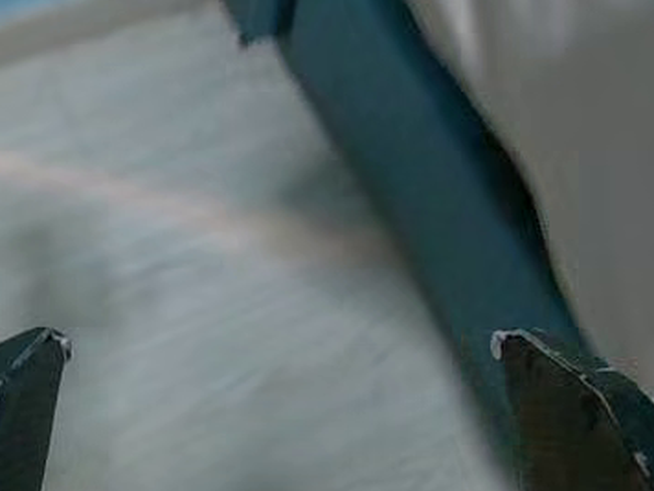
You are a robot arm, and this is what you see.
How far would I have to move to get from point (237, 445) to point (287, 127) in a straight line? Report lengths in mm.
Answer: 367 mm
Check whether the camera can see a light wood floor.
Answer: yes
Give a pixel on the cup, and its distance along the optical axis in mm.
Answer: no cup in view
